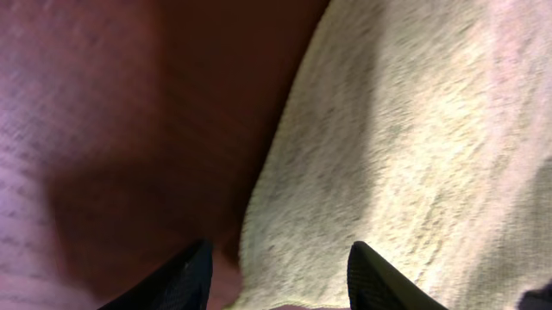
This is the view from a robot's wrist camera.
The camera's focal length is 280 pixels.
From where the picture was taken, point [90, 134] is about 7.4 cm away.
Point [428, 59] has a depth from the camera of 12.9 cm.
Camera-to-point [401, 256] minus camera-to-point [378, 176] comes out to 2.8 cm.
